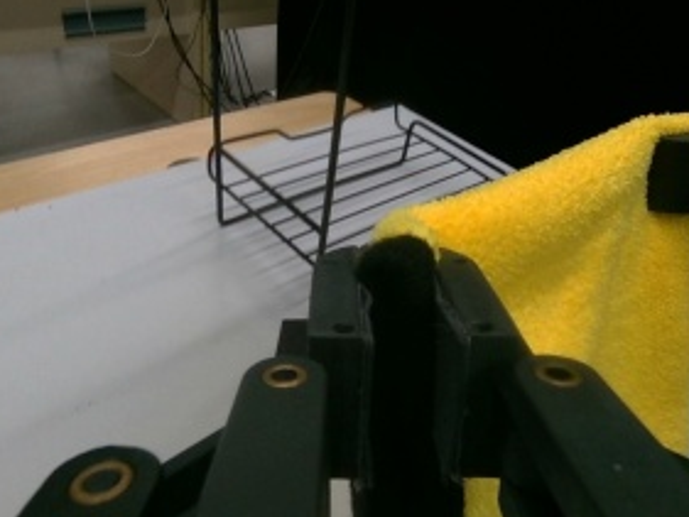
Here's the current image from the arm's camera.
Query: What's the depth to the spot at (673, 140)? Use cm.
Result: 15.3
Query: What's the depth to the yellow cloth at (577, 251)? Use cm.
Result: 13.5
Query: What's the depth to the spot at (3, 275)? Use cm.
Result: 31.4
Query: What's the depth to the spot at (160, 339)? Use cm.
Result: 29.7
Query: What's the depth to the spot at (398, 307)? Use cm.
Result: 8.8
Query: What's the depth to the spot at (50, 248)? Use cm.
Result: 33.9
